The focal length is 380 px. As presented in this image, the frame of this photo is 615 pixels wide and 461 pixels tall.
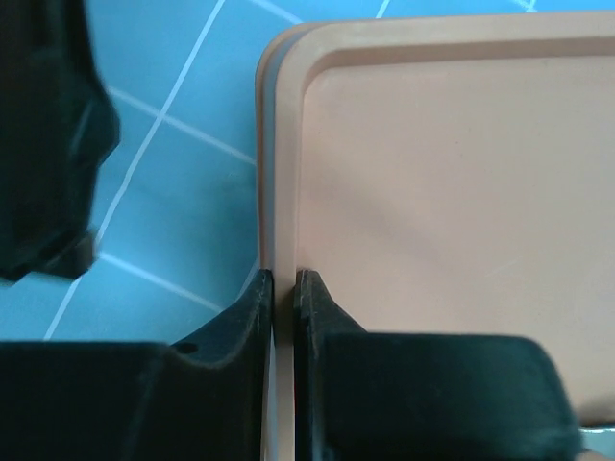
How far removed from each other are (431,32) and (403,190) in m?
0.062

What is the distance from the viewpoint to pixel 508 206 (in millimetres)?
176

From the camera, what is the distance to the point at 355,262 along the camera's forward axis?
17.0 cm

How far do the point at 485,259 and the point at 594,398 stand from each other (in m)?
0.100

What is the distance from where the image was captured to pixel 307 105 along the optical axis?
15.0cm

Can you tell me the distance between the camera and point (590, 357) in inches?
7.62

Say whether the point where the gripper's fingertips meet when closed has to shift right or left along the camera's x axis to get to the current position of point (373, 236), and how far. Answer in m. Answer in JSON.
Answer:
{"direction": "right", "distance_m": 0.037}

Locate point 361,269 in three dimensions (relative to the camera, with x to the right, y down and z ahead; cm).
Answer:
(2.4, 1.6, 17.1)

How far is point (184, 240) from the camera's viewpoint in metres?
0.206

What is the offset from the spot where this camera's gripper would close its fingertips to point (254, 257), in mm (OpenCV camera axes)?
(-22, -3, 62)

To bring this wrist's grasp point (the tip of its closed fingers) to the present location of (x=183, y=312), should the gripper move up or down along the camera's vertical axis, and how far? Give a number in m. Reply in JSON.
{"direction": "down", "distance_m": 0.026}

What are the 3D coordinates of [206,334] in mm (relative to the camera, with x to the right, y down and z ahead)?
(-22, 22, 83)

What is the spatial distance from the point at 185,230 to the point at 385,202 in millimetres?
109

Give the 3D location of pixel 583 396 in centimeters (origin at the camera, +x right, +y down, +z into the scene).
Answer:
(14.5, 8.5, 19.7)

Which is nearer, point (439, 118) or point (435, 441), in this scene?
point (435, 441)

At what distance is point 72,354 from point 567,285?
21.4cm

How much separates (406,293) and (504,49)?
109 millimetres

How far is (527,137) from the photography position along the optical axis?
16.9cm

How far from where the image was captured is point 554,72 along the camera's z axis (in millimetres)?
160

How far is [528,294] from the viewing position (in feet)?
0.605

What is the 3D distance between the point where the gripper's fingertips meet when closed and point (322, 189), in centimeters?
3.9

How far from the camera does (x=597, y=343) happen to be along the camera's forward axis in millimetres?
193

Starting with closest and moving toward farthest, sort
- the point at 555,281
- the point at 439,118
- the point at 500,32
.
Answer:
the point at 500,32
the point at 439,118
the point at 555,281

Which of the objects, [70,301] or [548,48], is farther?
[70,301]

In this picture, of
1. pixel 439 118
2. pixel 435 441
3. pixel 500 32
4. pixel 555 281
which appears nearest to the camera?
pixel 435 441

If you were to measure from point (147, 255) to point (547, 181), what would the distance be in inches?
8.05

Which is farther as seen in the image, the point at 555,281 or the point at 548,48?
the point at 555,281
